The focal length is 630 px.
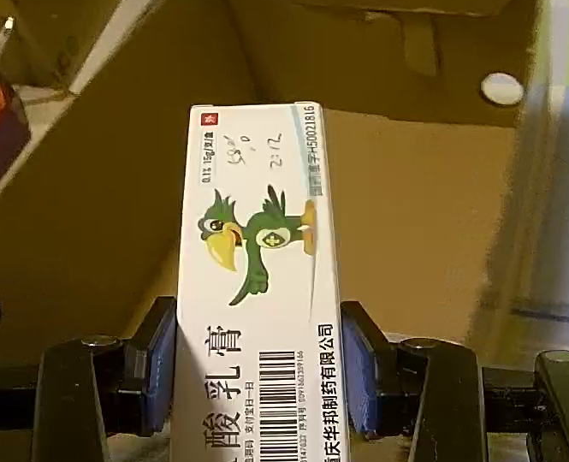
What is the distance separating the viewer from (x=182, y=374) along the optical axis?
131 mm

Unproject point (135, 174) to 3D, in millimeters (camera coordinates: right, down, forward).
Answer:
(-84, -32, 357)

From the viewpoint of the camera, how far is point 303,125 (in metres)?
0.16

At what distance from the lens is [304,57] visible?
41.4 centimetres

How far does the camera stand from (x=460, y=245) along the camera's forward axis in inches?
13.75

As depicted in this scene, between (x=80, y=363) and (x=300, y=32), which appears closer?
(x=80, y=363)

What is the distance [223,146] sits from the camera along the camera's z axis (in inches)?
6.29

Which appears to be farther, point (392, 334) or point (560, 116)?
point (560, 116)

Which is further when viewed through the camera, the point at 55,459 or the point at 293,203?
the point at 293,203

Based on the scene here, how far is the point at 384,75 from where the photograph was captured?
15.55 inches

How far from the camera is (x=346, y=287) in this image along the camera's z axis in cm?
35.5

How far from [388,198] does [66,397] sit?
319 millimetres

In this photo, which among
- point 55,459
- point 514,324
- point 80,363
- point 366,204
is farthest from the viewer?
point 366,204

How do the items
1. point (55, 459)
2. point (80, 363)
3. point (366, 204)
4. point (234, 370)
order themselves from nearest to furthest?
point (55, 459), point (80, 363), point (234, 370), point (366, 204)

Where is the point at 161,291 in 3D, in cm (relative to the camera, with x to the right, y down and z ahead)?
(-7.4, 3.7, 38.4)

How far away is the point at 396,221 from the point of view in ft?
1.22

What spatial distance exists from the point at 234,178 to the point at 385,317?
0.661ft

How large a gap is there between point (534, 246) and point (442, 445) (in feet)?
0.96

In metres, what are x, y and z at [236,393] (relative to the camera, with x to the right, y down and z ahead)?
(-0.010, 0.033, 0.129)

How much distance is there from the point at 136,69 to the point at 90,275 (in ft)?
0.38

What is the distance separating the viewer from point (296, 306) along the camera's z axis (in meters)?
0.14

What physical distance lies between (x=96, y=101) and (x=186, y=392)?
230 mm

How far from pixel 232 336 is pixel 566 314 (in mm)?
236
